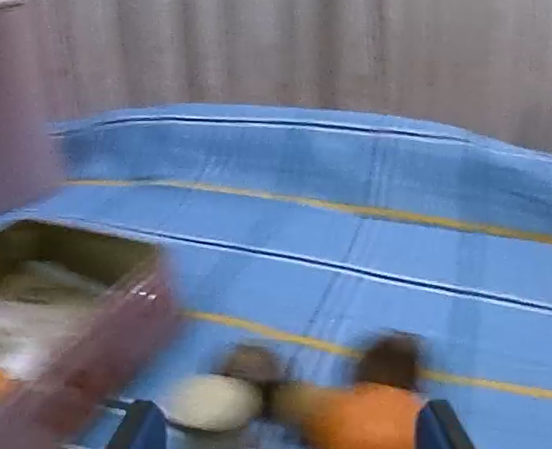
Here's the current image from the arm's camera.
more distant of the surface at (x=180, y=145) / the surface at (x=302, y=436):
the surface at (x=180, y=145)
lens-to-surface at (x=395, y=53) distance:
153.4 cm
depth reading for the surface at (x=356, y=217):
39.2 cm
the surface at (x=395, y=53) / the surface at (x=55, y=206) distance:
133.8 cm
